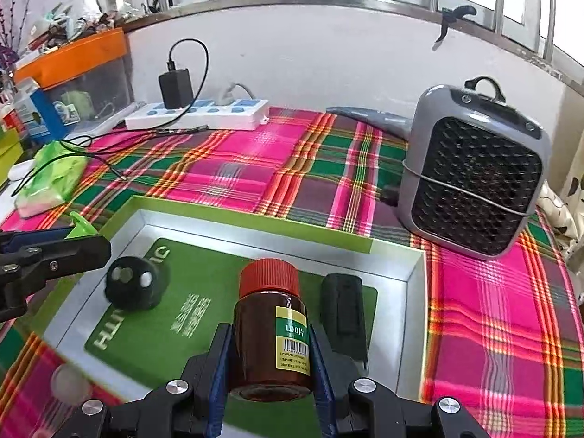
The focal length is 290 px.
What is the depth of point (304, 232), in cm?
19.4
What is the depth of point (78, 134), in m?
0.491
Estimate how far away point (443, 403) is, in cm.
6.3
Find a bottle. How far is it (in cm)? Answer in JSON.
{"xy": [269, 318], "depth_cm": 10.0}
